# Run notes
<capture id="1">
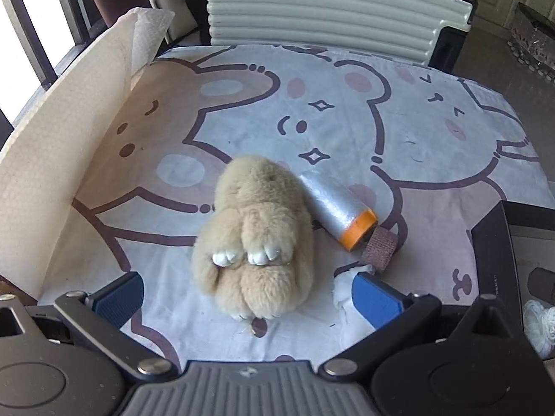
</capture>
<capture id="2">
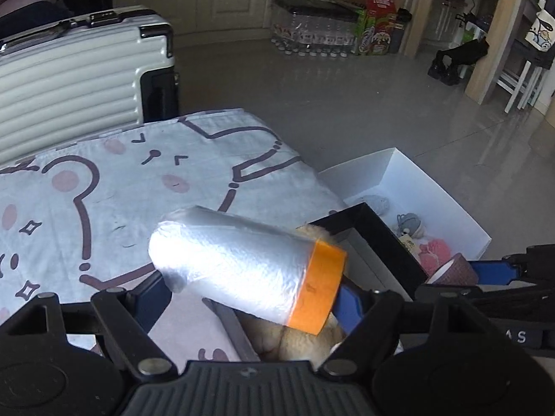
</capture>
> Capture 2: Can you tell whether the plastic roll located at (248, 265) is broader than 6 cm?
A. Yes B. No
B
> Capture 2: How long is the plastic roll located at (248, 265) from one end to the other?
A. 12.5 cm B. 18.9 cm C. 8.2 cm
C
